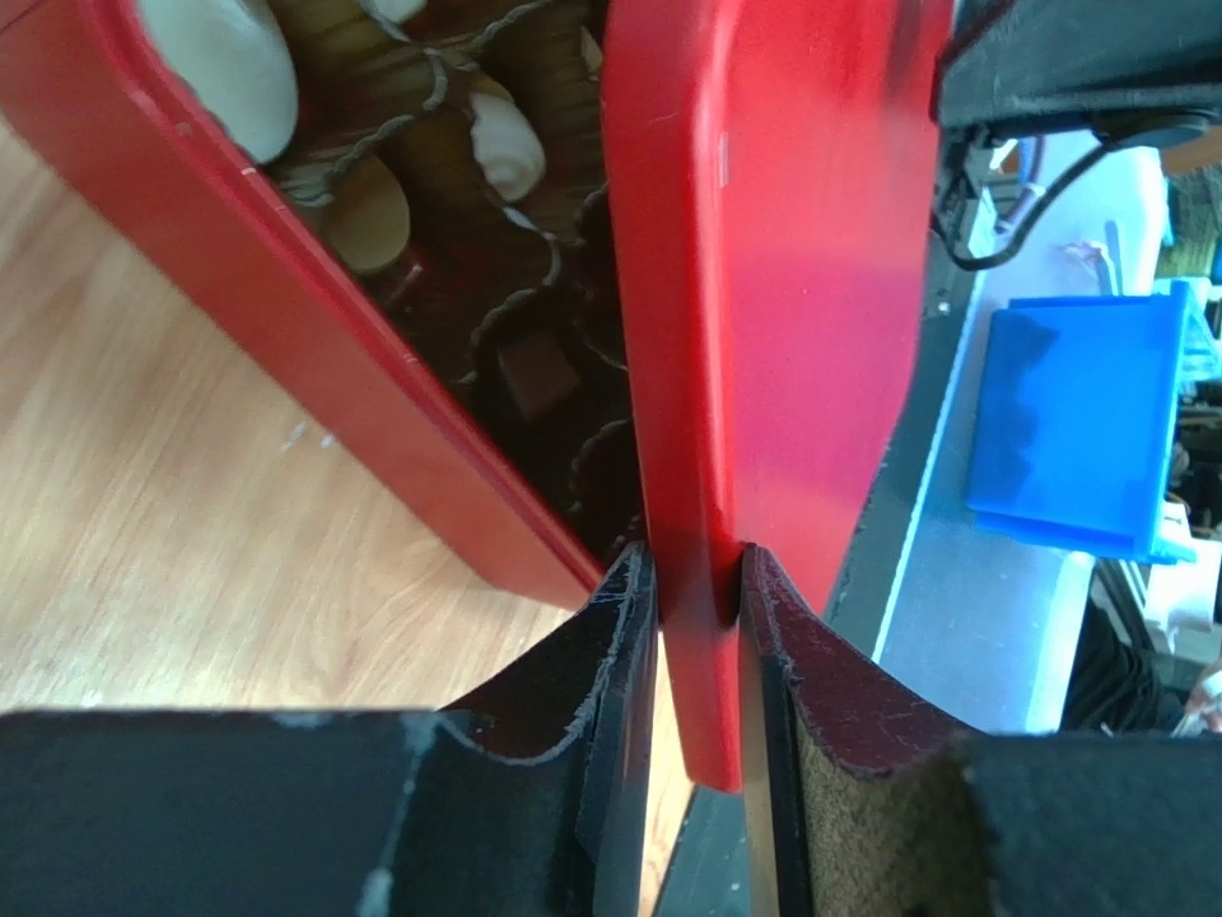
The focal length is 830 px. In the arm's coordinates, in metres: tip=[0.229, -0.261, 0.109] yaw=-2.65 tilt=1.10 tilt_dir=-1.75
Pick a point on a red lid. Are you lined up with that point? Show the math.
Red lid: at (769, 131)
Where the gripper would land, going straight down: (511, 533)
Offset right in the image ≈ -0.018 m, ignoring height (the point only appears right of the landing spot because of the viewpoint)
Offset up in the image ≈ 0.068 m
Image right, in the arm's axes = (cos(yaw), sin(yaw)) = (cos(-2.65), sin(-2.65)) = (-0.882, -0.472)
Image up, in the arm's axes = (-sin(yaw), cos(yaw)) = (0.472, -0.882)
Move = offset right × image right + offset up × image up = -0.018 × (-0.882, -0.472) + 0.068 × (0.472, -0.882) = (0.048, -0.051) m
New position = tip + move = (0.229, -0.261) + (0.048, -0.051) = (0.277, -0.312) m
Length of the move = √(0.048² + (-0.051)²) = 0.070 m
Lined up (within 0.02 m)? 0.070 ≥ 0.02, so no
